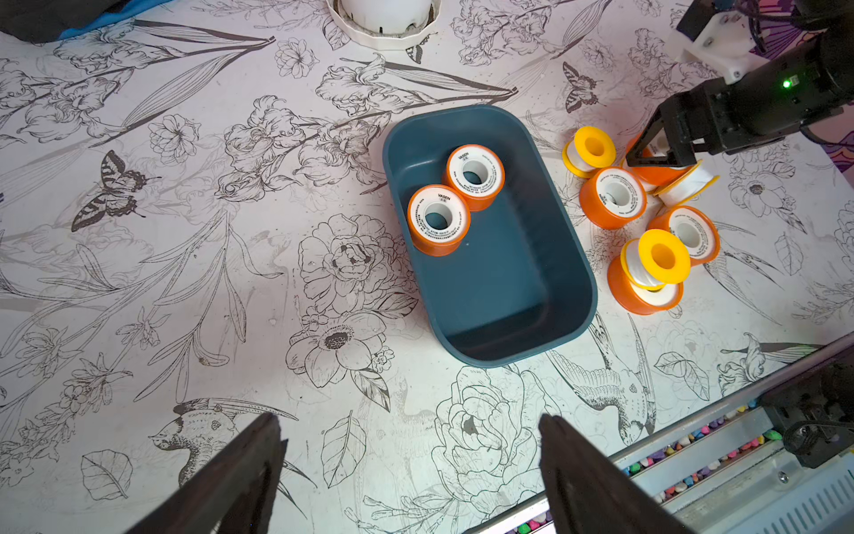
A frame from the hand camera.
How far is the spool at (434,201) displaced sideways from the gripper fingers? Report lengths in cm. right by 2.3
Tell me the along-axis distance from the gripper's tips to the spool at (434,201). Report lengths in cm. 26.4
